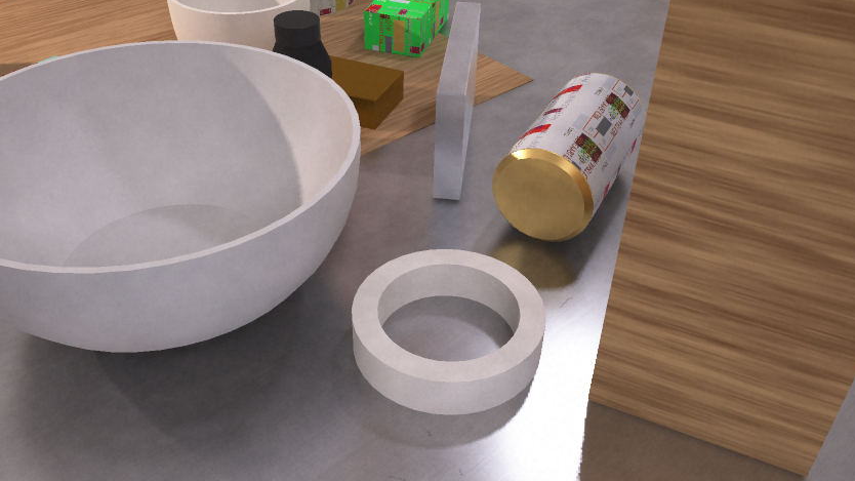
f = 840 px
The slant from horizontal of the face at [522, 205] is 90 degrees.
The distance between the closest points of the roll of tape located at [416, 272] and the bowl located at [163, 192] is 25mm.
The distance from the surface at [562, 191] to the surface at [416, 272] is 102mm.
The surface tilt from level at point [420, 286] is 90 degrees.
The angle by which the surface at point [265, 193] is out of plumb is 50 degrees.
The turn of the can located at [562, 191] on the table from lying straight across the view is 63 degrees.
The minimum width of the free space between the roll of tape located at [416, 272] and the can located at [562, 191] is 54mm.
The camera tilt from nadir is 52 degrees.
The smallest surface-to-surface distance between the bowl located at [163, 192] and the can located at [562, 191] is 94mm.
